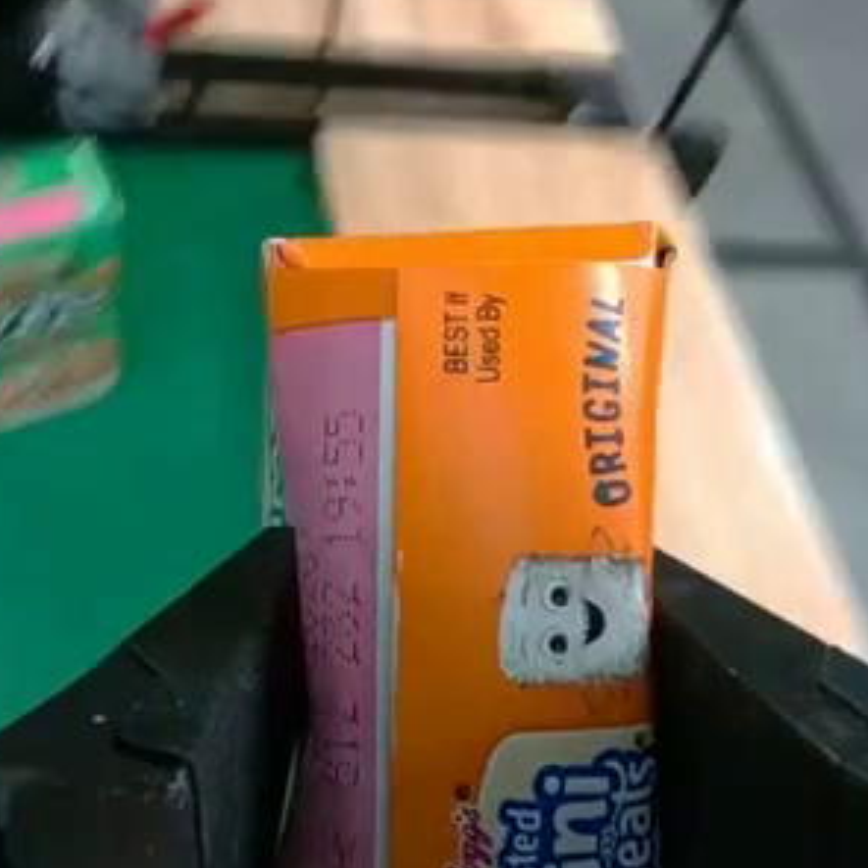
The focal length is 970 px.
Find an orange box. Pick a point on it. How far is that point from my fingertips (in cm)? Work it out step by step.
Where the fingertips would meet: at (463, 581), depth ≈ 10.9 cm
Orange box: at (475, 598), depth ≈ 8.0 cm
Forward = object depth − fingertip depth = 8.0 − 10.9 = -2.9 cm
Right of the fingertips ≈ -0.2 cm
Down from the fingertips ≈ -0.3 cm
Total distance = √(forward² + right² + down²) = √((-2.9)² + (-0.2)² + (-0.3)²) = 2.9 cm
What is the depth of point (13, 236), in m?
0.331
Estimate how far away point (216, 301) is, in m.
0.485
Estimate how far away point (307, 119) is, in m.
0.551
